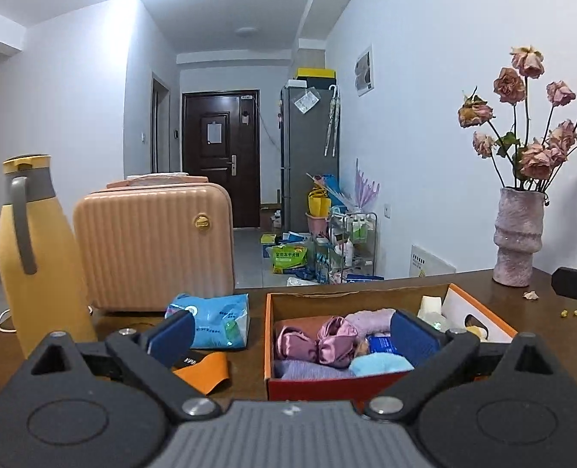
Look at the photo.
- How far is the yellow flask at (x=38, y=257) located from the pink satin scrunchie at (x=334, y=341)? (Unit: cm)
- approx 40.7 centimetres
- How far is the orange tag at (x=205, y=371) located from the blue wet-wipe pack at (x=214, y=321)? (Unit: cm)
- approx 8.7 centimetres
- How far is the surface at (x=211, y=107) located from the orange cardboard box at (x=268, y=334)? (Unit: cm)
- approx 473.0 centimetres
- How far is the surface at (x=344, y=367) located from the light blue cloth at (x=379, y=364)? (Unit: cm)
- approx 4.7 centimetres
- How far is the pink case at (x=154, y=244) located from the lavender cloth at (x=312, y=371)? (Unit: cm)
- approx 34.8 centimetres
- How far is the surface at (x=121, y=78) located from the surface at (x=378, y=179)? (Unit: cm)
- approx 229.5 centimetres
